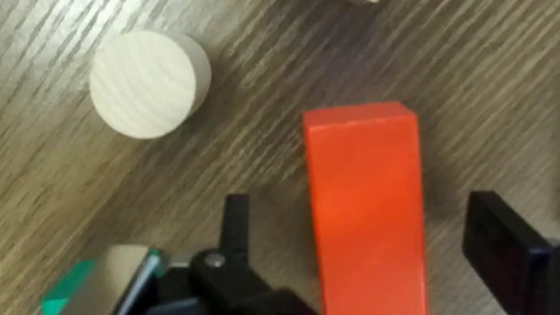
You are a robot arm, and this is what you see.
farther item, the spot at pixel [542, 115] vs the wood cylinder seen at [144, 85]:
the spot at pixel [542, 115]
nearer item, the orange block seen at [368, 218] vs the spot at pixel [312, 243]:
the orange block seen at [368, 218]
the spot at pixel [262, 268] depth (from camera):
18.4 centimetres
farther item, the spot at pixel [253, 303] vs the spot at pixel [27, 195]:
the spot at pixel [27, 195]
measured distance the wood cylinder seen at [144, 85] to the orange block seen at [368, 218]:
6.8 centimetres
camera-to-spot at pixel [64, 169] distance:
17.9 centimetres
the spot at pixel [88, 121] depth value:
17.4 centimetres
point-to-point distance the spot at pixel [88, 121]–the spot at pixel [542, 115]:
14.4 centimetres
